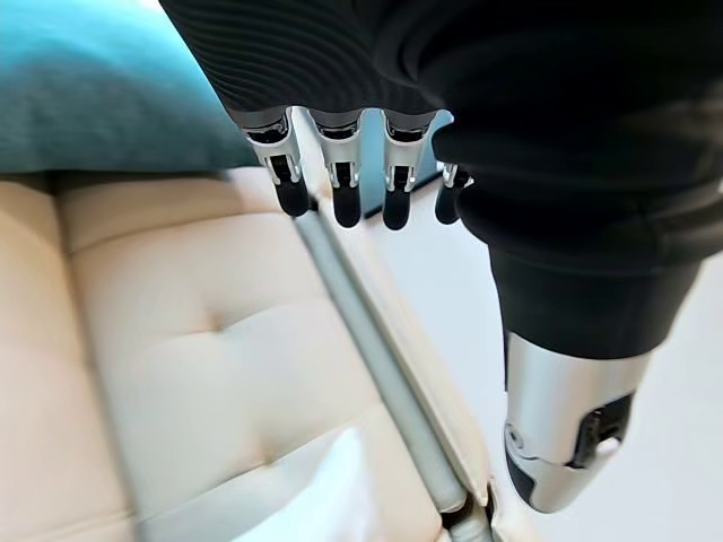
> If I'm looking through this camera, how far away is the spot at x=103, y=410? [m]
~0.404 meters
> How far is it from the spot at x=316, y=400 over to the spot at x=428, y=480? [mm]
~191 millimeters
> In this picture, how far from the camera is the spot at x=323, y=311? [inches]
~22.0 inches
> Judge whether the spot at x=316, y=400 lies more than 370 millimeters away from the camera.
yes
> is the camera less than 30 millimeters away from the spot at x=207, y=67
no
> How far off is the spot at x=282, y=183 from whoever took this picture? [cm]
~16.1 centimeters
